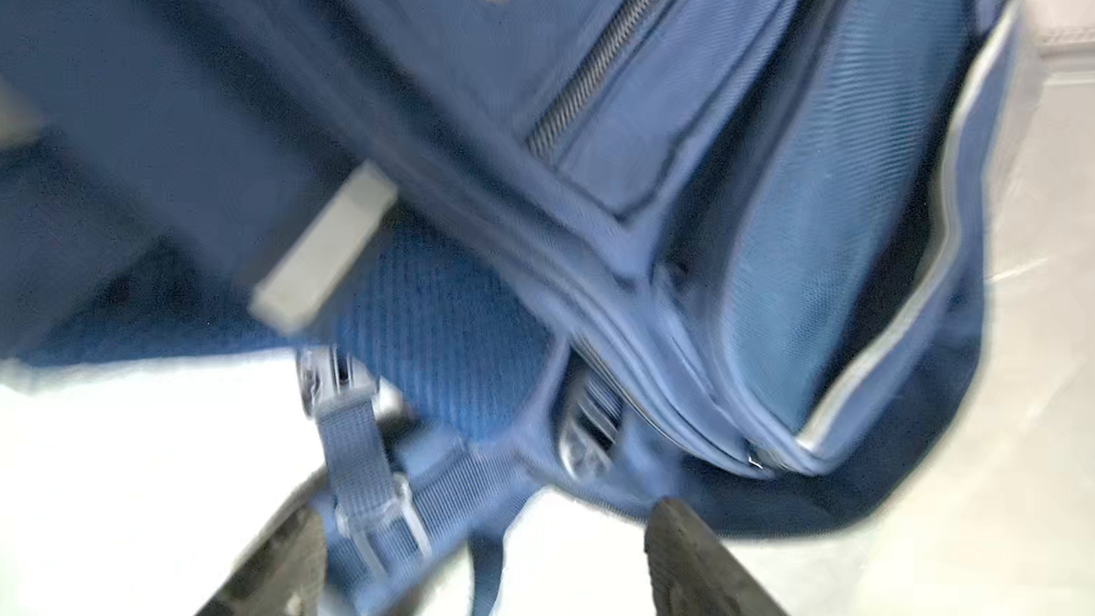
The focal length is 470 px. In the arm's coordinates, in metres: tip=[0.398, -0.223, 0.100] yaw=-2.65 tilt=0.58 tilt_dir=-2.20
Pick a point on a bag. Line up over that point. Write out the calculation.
Bag: at (672, 106)
Where the gripper would land: (369, 388)
Offset right in the picture ≈ 0.068 m
Offset up in the picture ≈ 0.083 m
Picture right, in the arm's axes = (cos(yaw), sin(yaw)) = (cos(-2.65), sin(-2.65)) = (-0.882, -0.472)
Picture up, in the arm's axes = (-sin(yaw), cos(yaw)) = (0.472, -0.882)
Move = offset right × picture right + offset up × picture up = 0.068 × (-0.882, -0.472) + 0.083 × (0.472, -0.882) = (-0.021, -0.105) m
Target = tip + move = (0.398, -0.223) + (-0.021, -0.105) = (0.377, -0.328) m
Distance to move = √((-0.021)² + (-0.105)²) = 0.107 m
Already lined up (within 0.02 m)? 0.107 ≥ 0.02, so no
